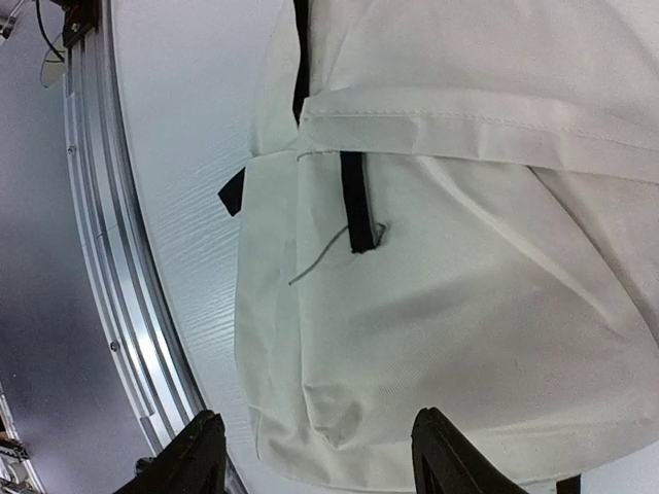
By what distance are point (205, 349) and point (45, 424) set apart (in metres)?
0.389

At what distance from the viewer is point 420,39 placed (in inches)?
6.89

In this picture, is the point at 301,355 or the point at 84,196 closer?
the point at 301,355

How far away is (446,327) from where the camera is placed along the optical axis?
15.8 cm

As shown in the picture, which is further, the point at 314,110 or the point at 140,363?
the point at 140,363

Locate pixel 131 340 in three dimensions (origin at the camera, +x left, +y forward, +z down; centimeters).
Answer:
(20.0, 32.8, 9.7)

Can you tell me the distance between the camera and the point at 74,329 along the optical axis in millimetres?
356

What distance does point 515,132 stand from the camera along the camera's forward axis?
5.98 inches

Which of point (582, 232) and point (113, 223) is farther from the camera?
point (113, 223)

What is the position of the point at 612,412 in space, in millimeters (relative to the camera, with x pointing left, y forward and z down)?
(-155, 132, 88)

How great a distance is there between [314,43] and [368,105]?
78mm

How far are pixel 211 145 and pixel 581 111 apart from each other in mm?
294

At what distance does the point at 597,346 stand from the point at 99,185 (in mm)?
452

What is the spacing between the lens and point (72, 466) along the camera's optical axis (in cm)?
38.7

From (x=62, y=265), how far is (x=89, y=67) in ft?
0.845

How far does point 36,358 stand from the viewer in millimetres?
390

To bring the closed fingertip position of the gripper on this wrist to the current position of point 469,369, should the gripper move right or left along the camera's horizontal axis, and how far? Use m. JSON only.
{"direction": "right", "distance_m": 0.068}

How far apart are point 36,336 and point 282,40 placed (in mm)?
499

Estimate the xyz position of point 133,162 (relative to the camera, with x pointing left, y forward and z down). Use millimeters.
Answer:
(204, 340, -93)

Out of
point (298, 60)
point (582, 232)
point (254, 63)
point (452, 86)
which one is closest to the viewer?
point (582, 232)

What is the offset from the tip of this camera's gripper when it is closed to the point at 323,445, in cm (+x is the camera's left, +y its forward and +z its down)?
(0.1, 8.4, 5.9)

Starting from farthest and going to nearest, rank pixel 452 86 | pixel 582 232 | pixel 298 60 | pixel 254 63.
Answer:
1. pixel 254 63
2. pixel 298 60
3. pixel 452 86
4. pixel 582 232

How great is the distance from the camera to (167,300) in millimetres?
329

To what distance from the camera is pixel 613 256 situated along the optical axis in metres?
0.136

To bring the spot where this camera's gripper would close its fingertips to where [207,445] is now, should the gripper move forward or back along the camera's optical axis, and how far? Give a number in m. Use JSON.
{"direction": "back", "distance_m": 0.023}

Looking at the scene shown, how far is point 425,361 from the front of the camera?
0.159 meters

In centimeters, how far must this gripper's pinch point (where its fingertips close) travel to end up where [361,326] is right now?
7.7
